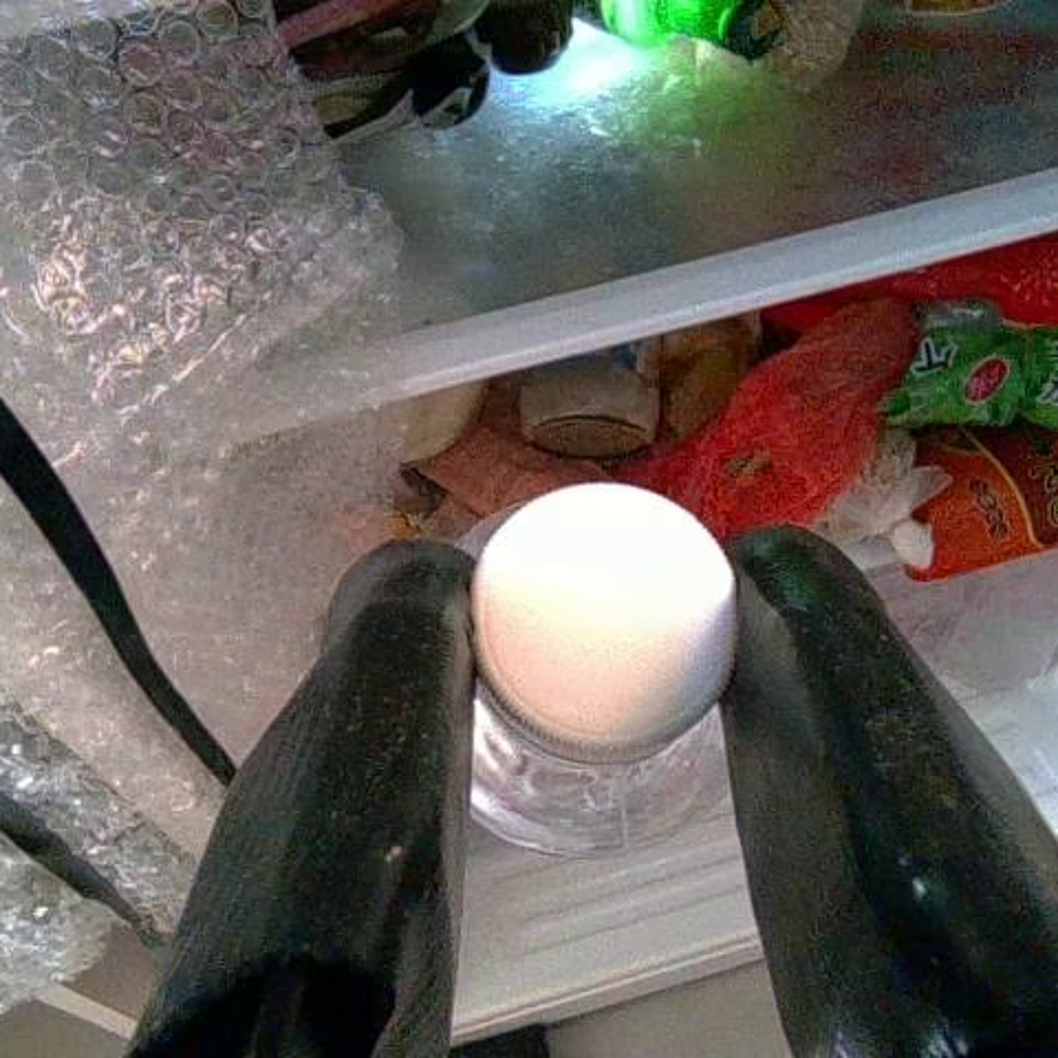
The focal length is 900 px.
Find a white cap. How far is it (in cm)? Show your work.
Location: (600, 589)
Edge pixels: (603, 483), (603, 759)
Apparent size = 759 - 483 = 276 px
Actual size ≈ 2.8 cm
Distance from the camera = focal length × actual size / apparent size = 900 × 2.8 / 276 = 9.1 cm
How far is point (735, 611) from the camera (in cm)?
9.2
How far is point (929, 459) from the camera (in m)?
0.512
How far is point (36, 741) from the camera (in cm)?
26.8
